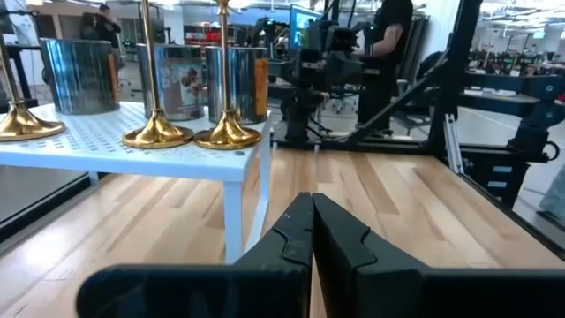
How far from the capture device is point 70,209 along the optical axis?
0.447 m

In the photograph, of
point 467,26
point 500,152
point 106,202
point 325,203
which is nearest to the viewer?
point 325,203

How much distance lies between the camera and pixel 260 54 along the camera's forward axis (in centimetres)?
34.5

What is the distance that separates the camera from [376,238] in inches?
2.75

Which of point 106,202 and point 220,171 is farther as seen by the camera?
point 106,202

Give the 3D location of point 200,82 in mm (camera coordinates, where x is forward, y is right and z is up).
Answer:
(371, -109, 103)

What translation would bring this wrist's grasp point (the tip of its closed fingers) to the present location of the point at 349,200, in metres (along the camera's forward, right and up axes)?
(0.386, 0.102, -0.049)

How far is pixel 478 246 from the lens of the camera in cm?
39.1

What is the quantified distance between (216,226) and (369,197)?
0.271 meters

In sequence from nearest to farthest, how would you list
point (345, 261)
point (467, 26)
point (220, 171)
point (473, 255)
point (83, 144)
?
point (345, 261), point (220, 171), point (83, 144), point (473, 255), point (467, 26)

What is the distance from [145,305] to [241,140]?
0.242 m

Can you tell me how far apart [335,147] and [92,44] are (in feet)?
1.828

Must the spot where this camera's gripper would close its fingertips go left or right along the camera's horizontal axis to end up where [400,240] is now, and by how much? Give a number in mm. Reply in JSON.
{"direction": "right", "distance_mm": 152}

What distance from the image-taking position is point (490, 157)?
29.42 inches

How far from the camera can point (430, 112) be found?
0.732 metres

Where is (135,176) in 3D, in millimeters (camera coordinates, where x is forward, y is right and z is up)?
(566, -297, -29)

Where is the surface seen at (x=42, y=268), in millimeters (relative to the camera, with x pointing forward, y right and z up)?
(328, -280, -125)

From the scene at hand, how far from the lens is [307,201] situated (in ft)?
0.314

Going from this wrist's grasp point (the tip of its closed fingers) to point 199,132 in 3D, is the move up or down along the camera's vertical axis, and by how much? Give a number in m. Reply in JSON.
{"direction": "up", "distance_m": 0.050}

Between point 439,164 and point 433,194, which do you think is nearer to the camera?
point 433,194

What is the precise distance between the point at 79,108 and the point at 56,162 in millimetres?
163

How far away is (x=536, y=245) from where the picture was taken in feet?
1.312

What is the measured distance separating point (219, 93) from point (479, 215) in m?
0.452

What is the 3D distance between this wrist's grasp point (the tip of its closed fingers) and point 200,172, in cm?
14.9

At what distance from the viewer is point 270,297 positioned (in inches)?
1.41

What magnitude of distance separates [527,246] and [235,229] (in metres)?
0.412

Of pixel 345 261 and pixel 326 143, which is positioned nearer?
pixel 345 261
